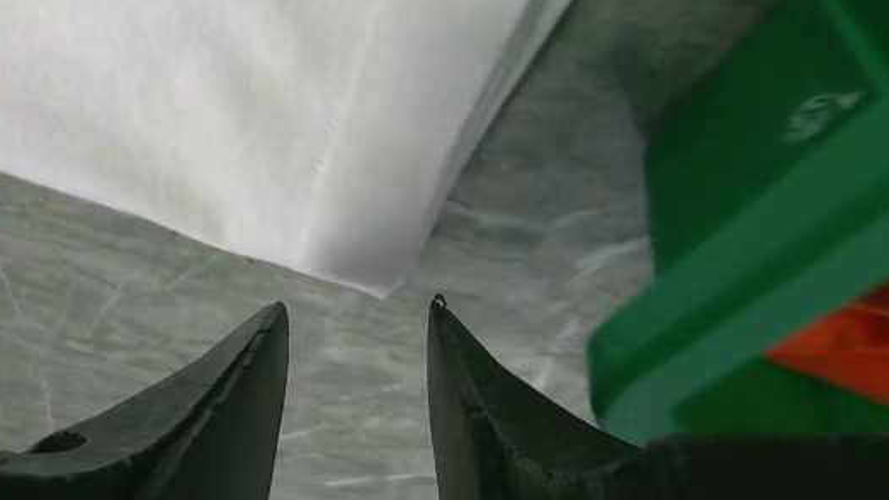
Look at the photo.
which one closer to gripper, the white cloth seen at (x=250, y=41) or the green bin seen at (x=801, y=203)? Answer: white cloth
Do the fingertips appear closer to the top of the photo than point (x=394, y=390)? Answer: yes
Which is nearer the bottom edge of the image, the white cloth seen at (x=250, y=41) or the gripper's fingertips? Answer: the gripper's fingertips
